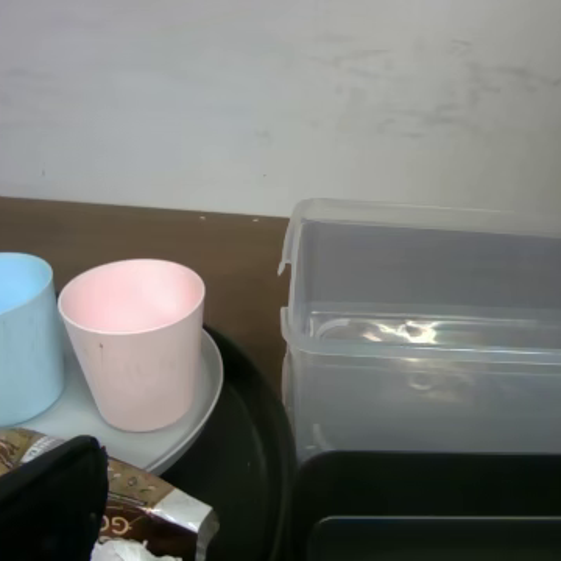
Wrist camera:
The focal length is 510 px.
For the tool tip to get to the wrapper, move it 86 mm left, 100 mm down and 79 mm forward.
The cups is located 184 mm from the end effector's fingertips.
